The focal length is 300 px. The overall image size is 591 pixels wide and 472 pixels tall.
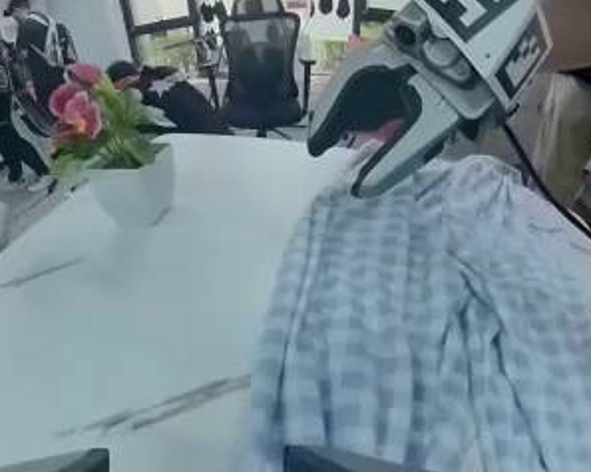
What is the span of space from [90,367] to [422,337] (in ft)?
0.727

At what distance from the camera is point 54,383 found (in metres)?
0.135

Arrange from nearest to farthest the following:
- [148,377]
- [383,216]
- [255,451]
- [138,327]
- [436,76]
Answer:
[255,451] < [148,377] < [138,327] < [436,76] < [383,216]

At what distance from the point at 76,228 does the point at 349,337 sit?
11.78 inches

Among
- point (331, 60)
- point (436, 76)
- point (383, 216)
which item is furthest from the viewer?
point (331, 60)

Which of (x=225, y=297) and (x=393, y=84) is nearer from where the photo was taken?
(x=225, y=297)

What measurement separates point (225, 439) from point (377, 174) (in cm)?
21.4

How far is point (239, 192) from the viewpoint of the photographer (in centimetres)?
35.2

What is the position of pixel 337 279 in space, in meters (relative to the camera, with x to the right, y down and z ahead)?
(0.032, 0.032, 0.230)

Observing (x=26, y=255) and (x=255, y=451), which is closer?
(x=255, y=451)

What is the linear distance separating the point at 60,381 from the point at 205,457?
11.2cm

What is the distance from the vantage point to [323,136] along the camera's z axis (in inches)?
10.76

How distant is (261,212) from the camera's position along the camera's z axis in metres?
0.318

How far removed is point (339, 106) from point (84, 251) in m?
0.271

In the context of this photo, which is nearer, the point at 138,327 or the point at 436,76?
the point at 138,327

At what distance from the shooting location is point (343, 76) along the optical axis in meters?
0.265

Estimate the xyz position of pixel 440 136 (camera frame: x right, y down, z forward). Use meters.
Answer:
(0.110, -0.075, 0.233)

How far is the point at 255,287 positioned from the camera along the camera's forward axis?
22.8 cm

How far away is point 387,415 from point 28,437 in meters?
0.211

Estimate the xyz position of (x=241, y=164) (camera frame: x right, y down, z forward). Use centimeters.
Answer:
(-7.0, -9.9, 41.5)

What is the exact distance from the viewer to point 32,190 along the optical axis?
6.510 ft

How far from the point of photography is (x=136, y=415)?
0.437 ft

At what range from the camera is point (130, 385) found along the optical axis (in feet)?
0.483
